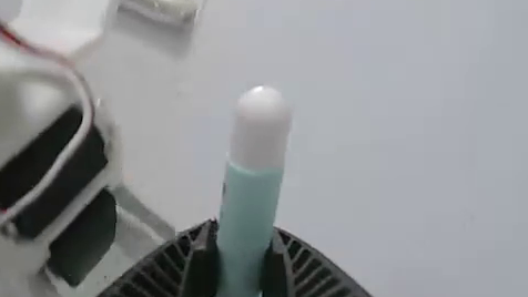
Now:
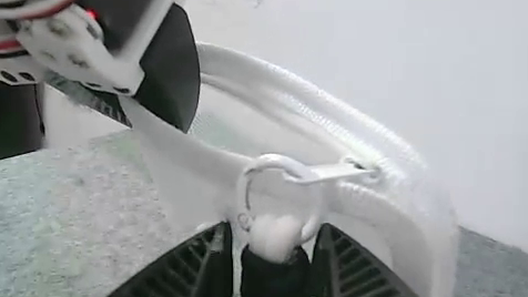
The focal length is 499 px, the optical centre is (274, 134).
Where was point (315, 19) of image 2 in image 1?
[227, 111]
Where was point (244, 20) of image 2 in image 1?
[160, 90]
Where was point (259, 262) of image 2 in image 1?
moved
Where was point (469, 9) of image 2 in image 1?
[360, 147]
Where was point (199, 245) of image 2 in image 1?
on the gripper
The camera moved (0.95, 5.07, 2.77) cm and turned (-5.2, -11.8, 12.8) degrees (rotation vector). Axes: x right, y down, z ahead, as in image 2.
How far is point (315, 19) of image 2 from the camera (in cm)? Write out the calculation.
In image 1: (227, 111)
Lens distortion: small
Without the rotation = (227, 111) rotated by (5.2, 11.8, -12.8) degrees = (320, 65)
Disparity in y = 65 − 19 = 46 px
Pixels from centre = 65 − 134 = -69 px
Depth = (focal length × move down − pixels from centre × move ahead) ÷ disparity = (499 × 5.07 − (-69) × 2.77) ÷ 46 = (2529.93 − (-191.13)) ÷ 46 = 2721.06 ÷ 46 = 59.2 cm
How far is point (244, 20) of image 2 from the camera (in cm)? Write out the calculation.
In image 1: (160, 90)
Lens distortion: small
Without the rotation = (160, 90) rotated by (5.2, 11.8, -12.8) degrees = (252, 61)
Disparity in y = 61 − 20 = 41 px
Pixels from centre = 61 − 134 = -73 px
Depth = (focal length × move down − pixels from centre × move ahead) ÷ disparity = (499 × 5.07 − (-73) × 2.77) ÷ 41 = (2529.93 − (-202.21)) ÷ 41 = 2732.14 ÷ 41 = 66.6 cm
